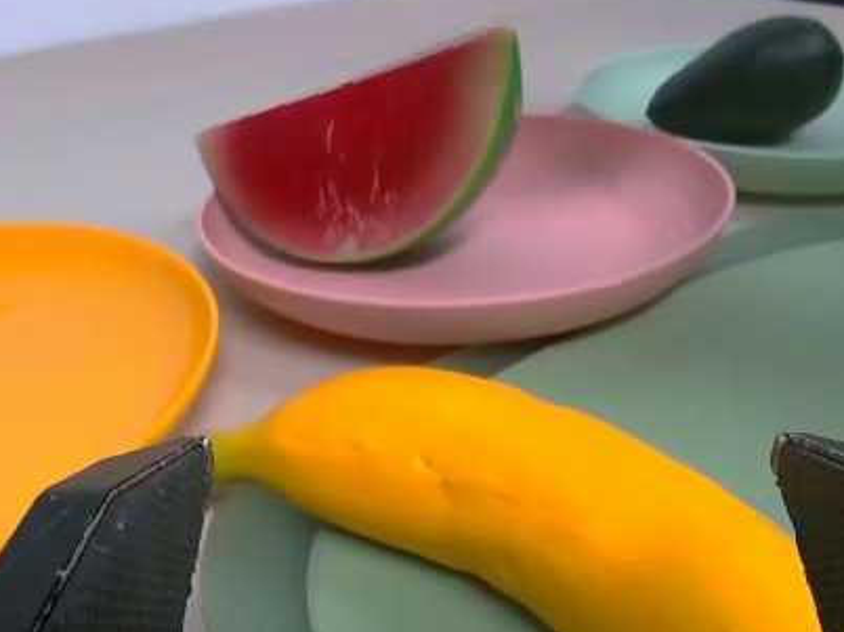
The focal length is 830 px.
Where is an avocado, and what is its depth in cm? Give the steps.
Position in the image: (771, 74)
Edges: (716, 42), (786, 139)
Size in the image = sqrt((786 - 716)**2 + (139 - 42)**2) = 120 px
True size ~ 5.6 cm
Distance = focal length * true size / size in the image = 830 * 5.6 / 120 = 38.7 cm
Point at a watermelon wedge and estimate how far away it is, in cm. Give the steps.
Position in the image: (343, 177)
Edges: (229, 217), (520, 114)
Size in the image = sqrt((520 - 229)**2 + (217 - 114)**2) = 309 px
True size ~ 10.9 cm
Distance = focal length * true size / size in the image = 830 * 10.9 / 309 = 29.3 cm
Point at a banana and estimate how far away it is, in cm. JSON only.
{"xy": [668, 582], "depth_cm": 13.8}
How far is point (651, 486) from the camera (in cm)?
15.3
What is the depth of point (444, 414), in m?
0.175
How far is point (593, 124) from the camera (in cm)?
35.6
